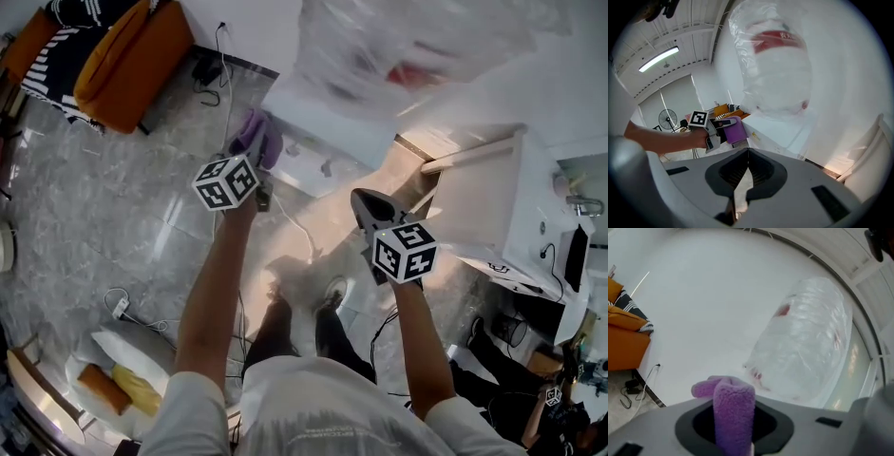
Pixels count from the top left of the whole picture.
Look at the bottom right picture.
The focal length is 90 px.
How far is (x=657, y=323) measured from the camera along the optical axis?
1.929 feet

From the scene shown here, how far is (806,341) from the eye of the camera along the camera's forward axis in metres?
0.20

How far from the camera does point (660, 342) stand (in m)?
0.56

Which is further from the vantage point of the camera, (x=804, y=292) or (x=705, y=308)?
(x=705, y=308)

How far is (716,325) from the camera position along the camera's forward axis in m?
0.66

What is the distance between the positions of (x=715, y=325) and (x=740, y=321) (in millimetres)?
192

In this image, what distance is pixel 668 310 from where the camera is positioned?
0.63m

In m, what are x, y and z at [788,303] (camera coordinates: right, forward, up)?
(0.117, 0.267, 0.120)

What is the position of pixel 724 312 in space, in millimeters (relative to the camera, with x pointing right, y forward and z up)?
(-206, 686, 246)

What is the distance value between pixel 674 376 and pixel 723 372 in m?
0.43

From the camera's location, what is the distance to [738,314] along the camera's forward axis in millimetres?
695

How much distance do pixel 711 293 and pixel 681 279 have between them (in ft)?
1.56

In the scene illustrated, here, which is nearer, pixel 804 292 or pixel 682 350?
pixel 804 292

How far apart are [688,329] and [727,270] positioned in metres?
0.71

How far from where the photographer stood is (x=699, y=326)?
63.8cm

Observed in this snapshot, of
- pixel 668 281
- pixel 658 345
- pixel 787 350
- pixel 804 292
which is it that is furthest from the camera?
pixel 668 281

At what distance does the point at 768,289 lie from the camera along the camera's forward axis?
781mm
